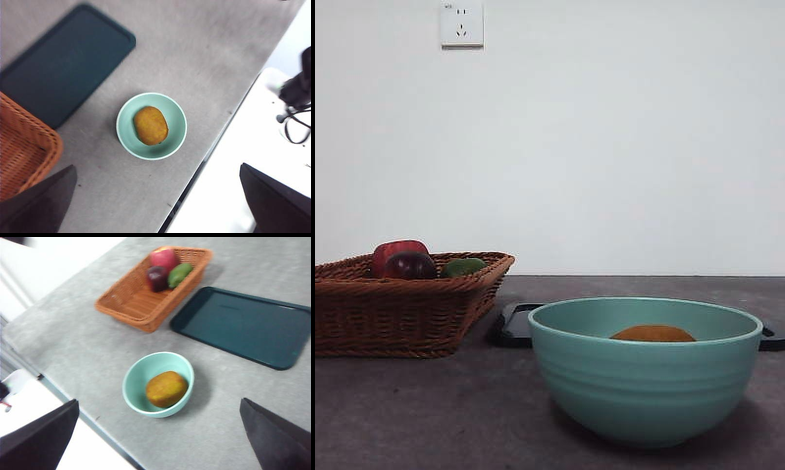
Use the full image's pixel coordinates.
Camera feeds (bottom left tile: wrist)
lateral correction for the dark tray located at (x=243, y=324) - right
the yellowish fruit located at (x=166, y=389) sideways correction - right: 1 centimetre
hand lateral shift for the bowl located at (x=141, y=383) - left: 3 centimetres
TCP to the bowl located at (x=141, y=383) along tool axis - 25 centimetres
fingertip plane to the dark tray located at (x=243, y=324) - 34 centimetres
